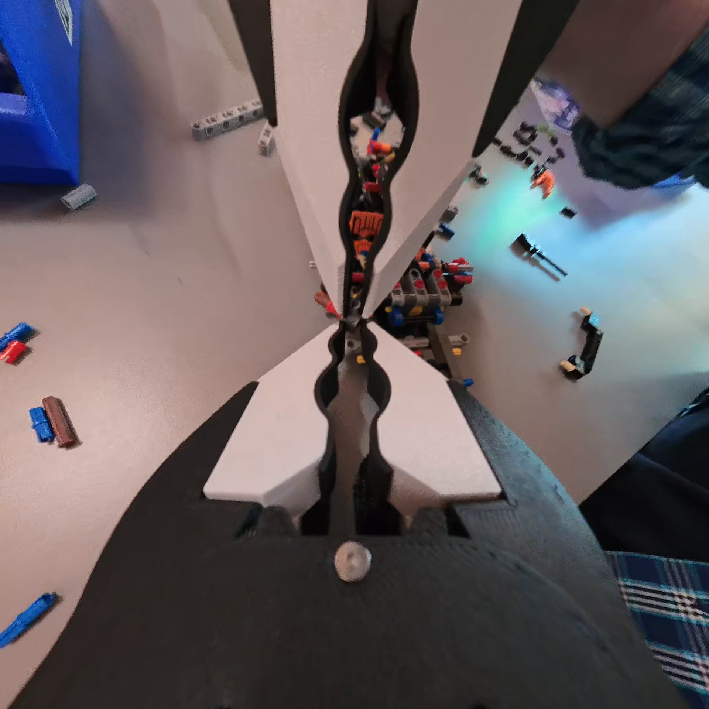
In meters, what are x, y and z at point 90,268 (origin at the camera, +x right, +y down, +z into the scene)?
(-0.143, -0.046, 0.161)

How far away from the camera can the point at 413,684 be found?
0.038 metres

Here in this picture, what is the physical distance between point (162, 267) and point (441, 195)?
0.161 meters

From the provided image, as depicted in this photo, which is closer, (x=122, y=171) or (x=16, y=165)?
(x=16, y=165)

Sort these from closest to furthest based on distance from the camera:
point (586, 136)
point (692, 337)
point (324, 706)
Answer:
point (324, 706) < point (586, 136) < point (692, 337)

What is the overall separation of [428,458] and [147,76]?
0.342 metres

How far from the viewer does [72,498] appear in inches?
4.78

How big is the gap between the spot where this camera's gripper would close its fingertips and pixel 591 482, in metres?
0.196

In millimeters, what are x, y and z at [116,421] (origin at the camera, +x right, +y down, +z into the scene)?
(-109, 31, 136)

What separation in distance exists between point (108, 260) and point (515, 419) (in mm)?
269

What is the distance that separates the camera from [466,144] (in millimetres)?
86

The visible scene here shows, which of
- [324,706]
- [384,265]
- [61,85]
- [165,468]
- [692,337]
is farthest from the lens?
[692,337]

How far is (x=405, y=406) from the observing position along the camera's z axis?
8.5 cm

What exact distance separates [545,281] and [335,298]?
0.252 m

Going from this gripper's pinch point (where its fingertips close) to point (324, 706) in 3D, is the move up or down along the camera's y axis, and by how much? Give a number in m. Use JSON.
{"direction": "down", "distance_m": 0.058}

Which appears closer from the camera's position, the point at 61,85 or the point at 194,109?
the point at 61,85

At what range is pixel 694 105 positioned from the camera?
0.538 feet

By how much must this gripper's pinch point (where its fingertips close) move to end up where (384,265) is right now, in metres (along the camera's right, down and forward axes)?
(0.010, -0.016, -0.048)

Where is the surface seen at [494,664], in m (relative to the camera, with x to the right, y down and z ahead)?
(0.018, 0.041, 0.039)

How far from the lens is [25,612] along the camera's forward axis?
0.334 ft

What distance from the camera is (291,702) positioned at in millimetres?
36

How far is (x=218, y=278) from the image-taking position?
7.12 inches

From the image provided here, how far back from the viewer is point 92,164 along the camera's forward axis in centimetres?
18.7

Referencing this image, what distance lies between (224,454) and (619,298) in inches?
15.36

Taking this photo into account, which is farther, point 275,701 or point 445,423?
point 445,423

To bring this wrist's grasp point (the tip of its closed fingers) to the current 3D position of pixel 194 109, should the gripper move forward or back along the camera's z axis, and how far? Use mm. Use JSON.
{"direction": "forward", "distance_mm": 82}

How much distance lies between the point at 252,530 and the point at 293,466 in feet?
0.047
